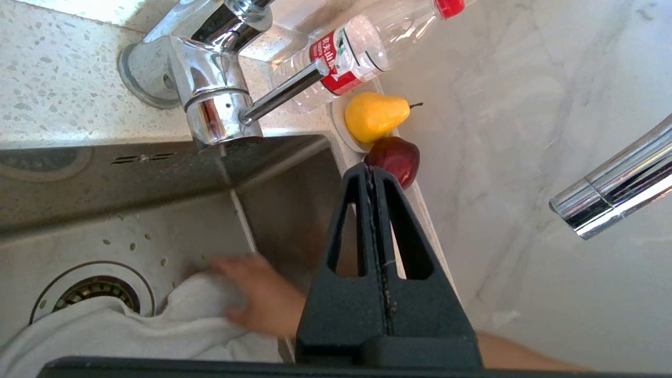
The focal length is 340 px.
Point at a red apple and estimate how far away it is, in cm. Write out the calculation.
Position in the image: (394, 158)
Edge pixels: (374, 143), (417, 172)
Size in pixels = √((417 − 374)² + (172 − 143)²) = 52 px
Real size ≈ 7.0 cm
Depth = focal length × real size ÷ size in pixels = 340 × 7.0 ÷ 52 = 45.8 cm
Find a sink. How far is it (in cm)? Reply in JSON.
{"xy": [132, 220], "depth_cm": 42.4}
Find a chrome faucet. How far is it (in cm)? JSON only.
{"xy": [210, 89], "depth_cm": 20.7}
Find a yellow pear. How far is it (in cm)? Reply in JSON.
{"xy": [375, 115], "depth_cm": 45.5}
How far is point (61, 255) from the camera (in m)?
0.363
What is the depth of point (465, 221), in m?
0.509
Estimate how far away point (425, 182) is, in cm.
53.1
